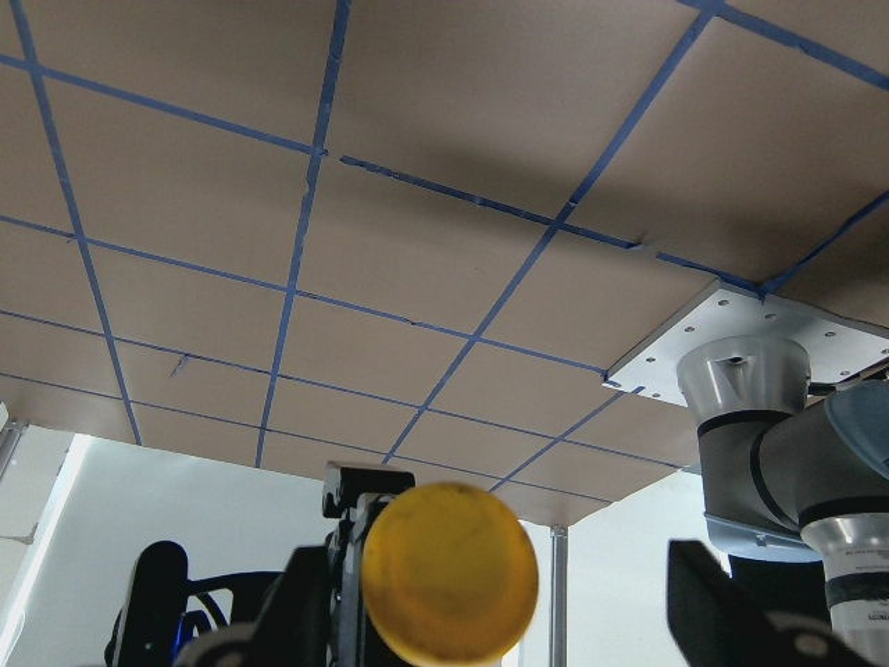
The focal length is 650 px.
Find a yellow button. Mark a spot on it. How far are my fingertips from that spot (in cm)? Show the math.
Where the fingertips would meet: pixel (494, 566), depth ≈ 16.0 cm
Yellow button: pixel (449, 566), depth ≈ 12.6 cm
Forward = object depth − fingertip depth = 12.6 − 16.0 = -3.4 cm
Right of the fingertips ≈ -1.1 cm
Down from the fingertips ≈ -1.2 cm
Distance = √(forward² + right² + down²) = √((-3.4)² + (-1.1)² + (-1.2)²) = 3.8 cm
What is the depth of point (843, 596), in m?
0.532
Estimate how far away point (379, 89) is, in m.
0.520
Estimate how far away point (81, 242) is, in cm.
73.9
